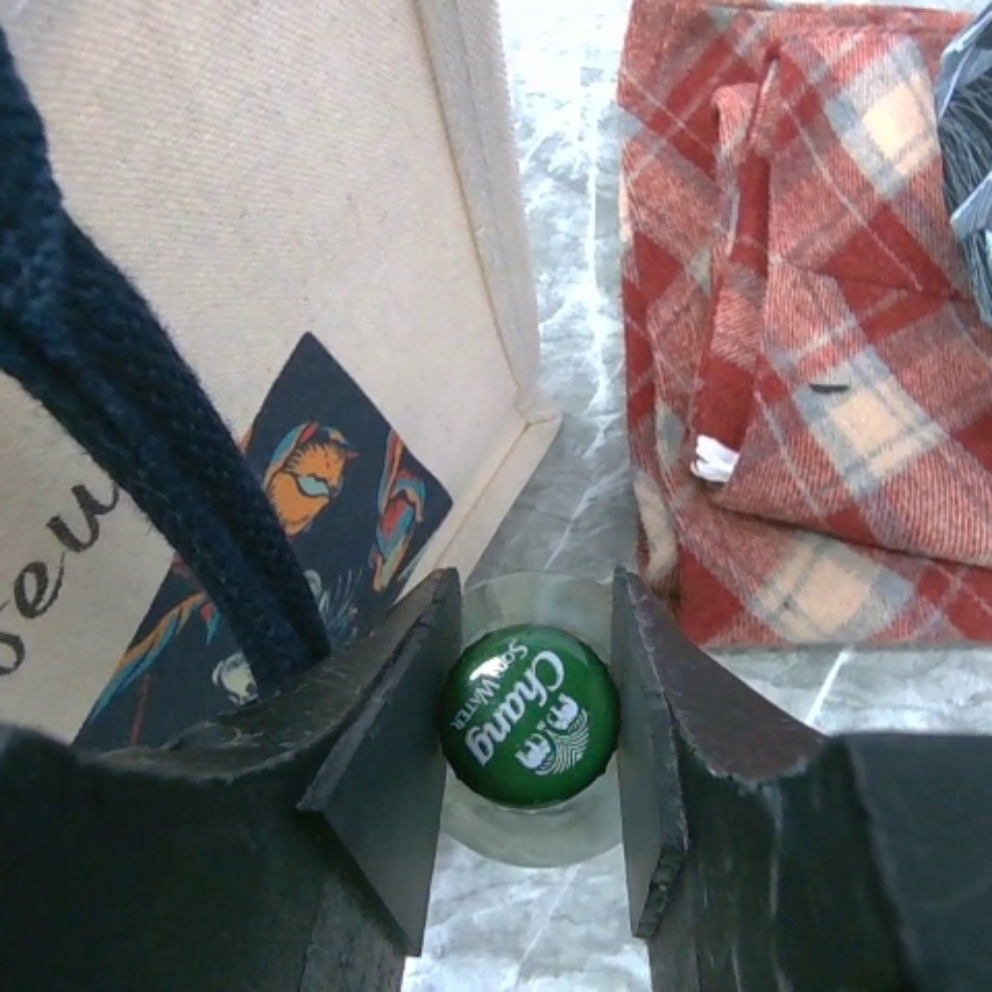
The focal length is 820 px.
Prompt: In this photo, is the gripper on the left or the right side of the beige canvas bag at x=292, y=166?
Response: right

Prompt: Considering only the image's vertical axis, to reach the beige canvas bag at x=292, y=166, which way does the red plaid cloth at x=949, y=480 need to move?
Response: up

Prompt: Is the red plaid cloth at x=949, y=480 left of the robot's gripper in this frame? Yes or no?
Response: no

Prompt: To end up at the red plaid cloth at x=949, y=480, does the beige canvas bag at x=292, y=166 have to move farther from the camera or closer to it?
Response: farther

